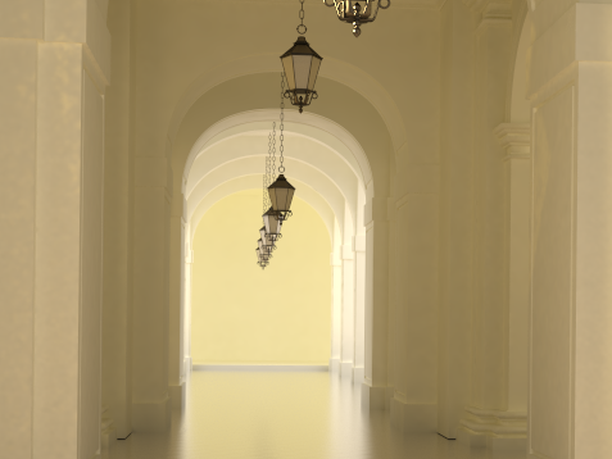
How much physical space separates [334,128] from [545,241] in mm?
13169

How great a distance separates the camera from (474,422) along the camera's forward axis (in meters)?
14.9

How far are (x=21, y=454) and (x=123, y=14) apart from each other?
918 cm

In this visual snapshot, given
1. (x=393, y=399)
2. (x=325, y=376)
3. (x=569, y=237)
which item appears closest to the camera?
(x=569, y=237)

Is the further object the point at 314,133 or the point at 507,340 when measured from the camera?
the point at 314,133

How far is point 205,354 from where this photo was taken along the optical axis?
1687 inches

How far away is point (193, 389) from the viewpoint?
26.8m

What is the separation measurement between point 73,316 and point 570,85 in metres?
4.10

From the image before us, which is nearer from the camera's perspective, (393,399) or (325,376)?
(393,399)

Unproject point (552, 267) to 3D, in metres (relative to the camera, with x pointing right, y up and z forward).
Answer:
(1.96, -0.30, 8.87)

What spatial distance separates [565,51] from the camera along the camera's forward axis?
28.2 feet

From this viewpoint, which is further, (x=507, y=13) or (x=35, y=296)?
(x=507, y=13)

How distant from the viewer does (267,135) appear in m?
30.3

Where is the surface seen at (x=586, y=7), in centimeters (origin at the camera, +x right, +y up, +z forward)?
(207, 163, 834)

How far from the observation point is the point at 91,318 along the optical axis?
869cm

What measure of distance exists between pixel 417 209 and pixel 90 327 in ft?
29.1

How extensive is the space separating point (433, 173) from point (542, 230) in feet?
25.1

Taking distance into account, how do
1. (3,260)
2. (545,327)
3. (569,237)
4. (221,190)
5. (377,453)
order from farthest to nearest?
(221,190), (377,453), (545,327), (569,237), (3,260)

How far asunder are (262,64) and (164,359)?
479 cm

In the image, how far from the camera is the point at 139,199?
1657 centimetres

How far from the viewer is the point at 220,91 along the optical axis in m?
21.3

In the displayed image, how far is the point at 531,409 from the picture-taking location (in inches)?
368

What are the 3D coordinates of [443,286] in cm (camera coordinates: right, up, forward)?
(200, -83, 1623)
